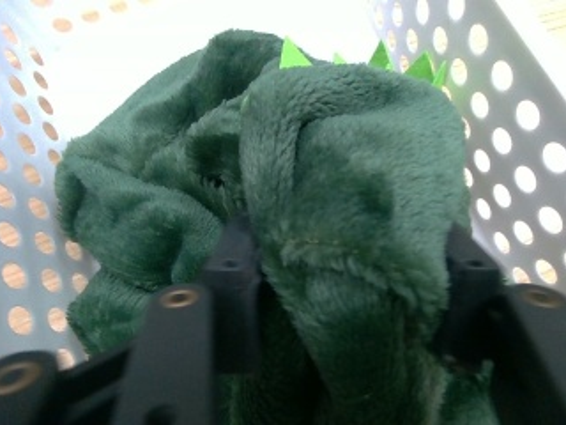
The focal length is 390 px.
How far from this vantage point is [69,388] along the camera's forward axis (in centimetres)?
6.1

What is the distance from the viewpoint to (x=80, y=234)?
0.143 meters

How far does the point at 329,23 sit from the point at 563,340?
0.579ft

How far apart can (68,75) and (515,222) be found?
212 mm

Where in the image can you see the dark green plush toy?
[338, 204]

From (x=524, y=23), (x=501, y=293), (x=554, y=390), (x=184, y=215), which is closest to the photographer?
(x=554, y=390)

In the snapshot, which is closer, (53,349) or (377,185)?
(377,185)

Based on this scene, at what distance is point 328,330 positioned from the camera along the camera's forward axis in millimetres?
65

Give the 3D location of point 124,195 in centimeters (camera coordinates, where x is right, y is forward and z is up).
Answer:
(-5.3, 13.0, 0.6)

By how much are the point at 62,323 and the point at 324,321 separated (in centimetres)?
11.0

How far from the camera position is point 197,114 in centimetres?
14.1

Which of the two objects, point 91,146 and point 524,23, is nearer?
point 524,23

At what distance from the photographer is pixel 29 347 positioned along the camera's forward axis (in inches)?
4.61

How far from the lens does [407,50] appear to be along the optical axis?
156 millimetres

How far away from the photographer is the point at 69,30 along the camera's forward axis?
0.624 feet

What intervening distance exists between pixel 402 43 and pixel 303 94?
0.106 m

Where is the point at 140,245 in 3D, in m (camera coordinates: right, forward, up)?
(-0.047, 0.129, -0.011)

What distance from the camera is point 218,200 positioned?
4.85 inches
